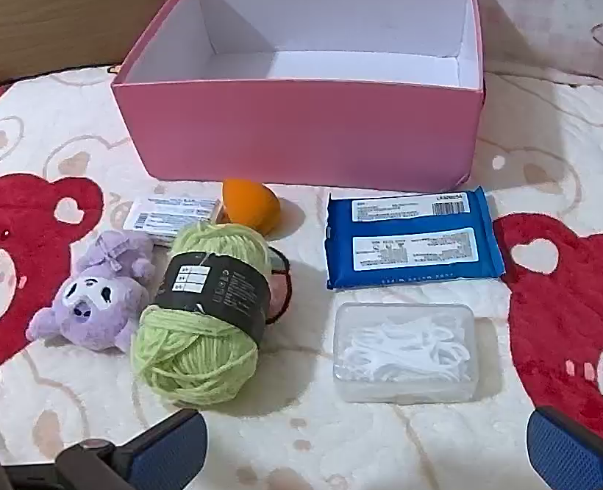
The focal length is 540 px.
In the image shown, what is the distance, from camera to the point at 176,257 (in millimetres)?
348

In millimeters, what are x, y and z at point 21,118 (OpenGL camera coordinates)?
(-332, 153, -576)

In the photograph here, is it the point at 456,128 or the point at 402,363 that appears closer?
the point at 402,363

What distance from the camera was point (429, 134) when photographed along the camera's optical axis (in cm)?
38.6

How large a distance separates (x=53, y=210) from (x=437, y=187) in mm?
347

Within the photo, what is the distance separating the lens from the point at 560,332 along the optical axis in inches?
13.47

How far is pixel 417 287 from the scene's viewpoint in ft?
1.263

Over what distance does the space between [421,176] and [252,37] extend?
0.271 meters

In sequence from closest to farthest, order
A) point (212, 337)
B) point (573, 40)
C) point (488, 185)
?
1. point (212, 337)
2. point (488, 185)
3. point (573, 40)

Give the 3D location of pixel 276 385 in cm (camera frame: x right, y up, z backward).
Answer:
(-1.7, -9.1, -34.8)

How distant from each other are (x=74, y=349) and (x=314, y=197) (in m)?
0.226

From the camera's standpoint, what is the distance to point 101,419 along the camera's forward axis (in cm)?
34.6

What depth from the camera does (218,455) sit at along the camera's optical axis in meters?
0.320

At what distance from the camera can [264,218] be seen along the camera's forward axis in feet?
1.370

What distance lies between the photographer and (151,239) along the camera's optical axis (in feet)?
1.415

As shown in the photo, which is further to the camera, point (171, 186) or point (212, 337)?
point (171, 186)

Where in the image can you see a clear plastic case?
(406, 352)

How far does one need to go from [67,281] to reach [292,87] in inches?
8.66
